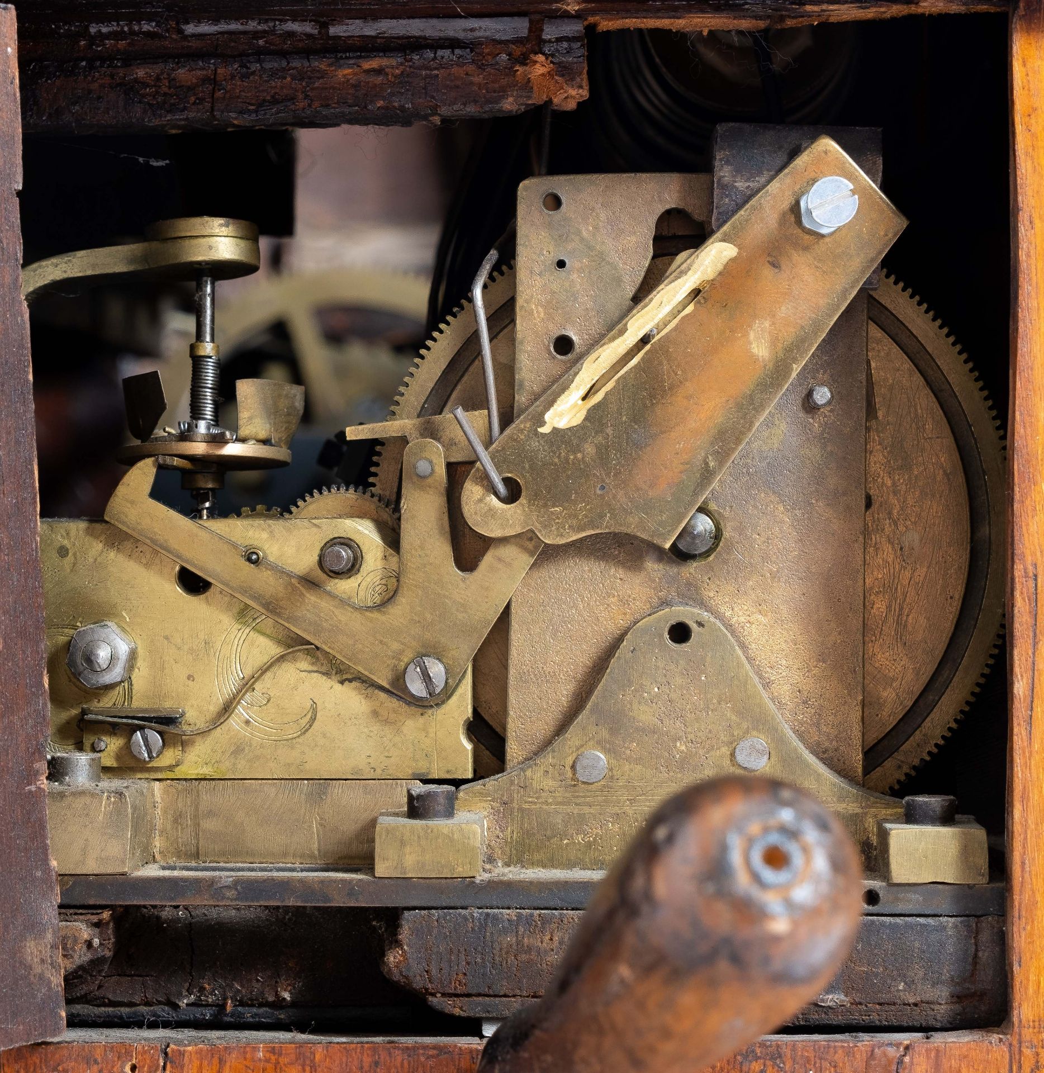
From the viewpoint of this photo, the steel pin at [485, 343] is 31 cm away.
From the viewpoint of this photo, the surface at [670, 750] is 30 cm away.
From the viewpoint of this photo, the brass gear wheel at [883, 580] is 31 cm away.
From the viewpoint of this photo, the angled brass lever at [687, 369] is 30 cm away.
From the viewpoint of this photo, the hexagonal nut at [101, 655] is 31 cm away.
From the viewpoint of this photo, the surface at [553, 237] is 31 cm away.
